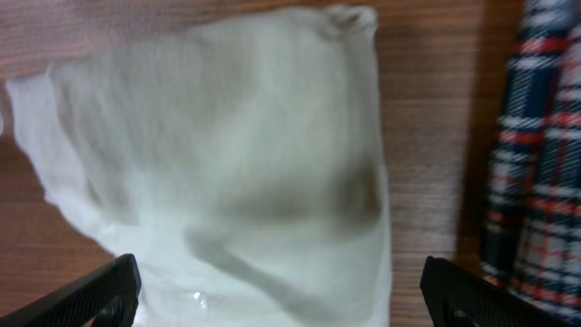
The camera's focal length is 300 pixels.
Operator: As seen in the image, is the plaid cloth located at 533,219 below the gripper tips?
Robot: no
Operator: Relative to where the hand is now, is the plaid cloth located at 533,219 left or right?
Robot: right
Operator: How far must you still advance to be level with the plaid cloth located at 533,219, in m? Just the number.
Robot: 0.028
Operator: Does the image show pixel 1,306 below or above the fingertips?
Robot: below
